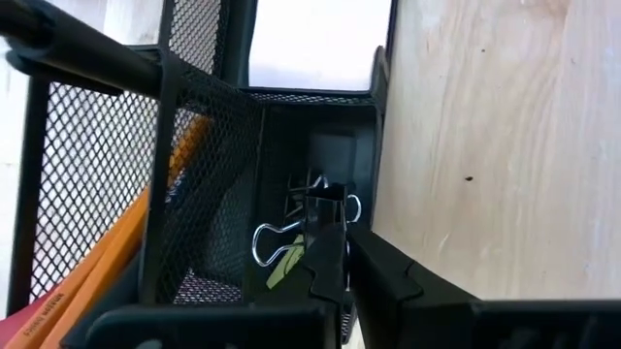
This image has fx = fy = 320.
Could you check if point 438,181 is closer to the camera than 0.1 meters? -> no
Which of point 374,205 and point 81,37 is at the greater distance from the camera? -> It would be point 374,205.
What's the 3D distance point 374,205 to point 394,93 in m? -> Estimated: 0.059 meters.
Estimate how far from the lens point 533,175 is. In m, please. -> It's roughly 0.144 meters from the lens.
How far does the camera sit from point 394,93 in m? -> That's 0.164 meters.
